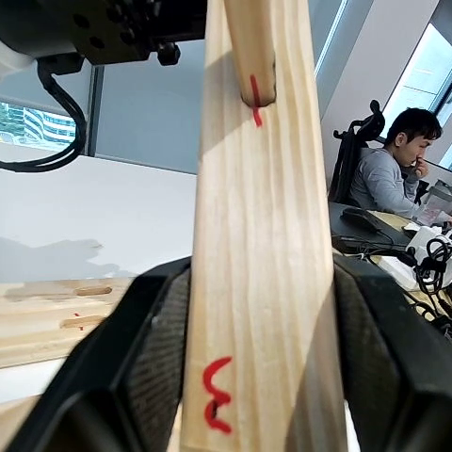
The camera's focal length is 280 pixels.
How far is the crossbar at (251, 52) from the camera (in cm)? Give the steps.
Real size ≈ 1.2 cm
Endpoints: (234, 54), (273, 51)
Size in the image = √((273 − 234)² + (54 − 51)²) = 39 px
Depth = focal length × real size / size in the image = 280 × 1.2 / 39 = 8.6 cm
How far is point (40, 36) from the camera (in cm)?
14.6
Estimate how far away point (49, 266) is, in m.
0.302
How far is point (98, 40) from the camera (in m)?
0.143
